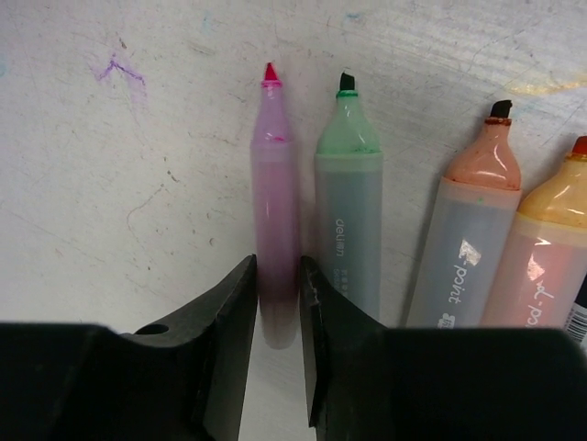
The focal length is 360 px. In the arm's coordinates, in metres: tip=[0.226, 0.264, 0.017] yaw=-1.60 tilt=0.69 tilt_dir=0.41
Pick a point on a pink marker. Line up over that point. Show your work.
Pink marker: pixel (273, 161)
Going straight down, the gripper lands at: (278, 265)
Error right in the image ~ 0.010 m
Error up in the image ~ 0.045 m
Image right, in the arm's axes = (cos(yaw), sin(yaw)) = (cos(-1.60), sin(-1.60)) = (-0.029, -1.000)
Image up, in the arm's axes = (-sin(yaw), cos(yaw)) = (1.000, -0.029)
Move = error right * image right + error up * image up = 0.010 * (-0.029, -1.000) + 0.045 * (1.000, -0.029) = (0.045, -0.011) m
Target = tip + move = (0.226, 0.264) + (0.045, -0.011) = (0.271, 0.253) m
Distance to move = sqrt(0.045**2 + (-0.011)**2) = 0.046 m
Lined up to begin with (within 0.02 m)? 0.046 >= 0.02, so no
